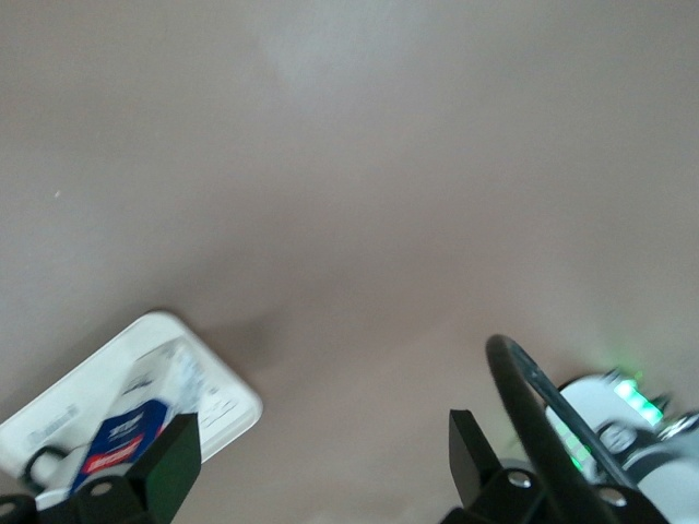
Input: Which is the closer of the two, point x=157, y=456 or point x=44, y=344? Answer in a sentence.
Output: Point x=157, y=456 is closer to the camera.
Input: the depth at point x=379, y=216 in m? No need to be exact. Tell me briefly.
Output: Around 0.55 metres.
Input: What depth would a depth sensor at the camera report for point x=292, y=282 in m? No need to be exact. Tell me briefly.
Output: About 0.56 metres.
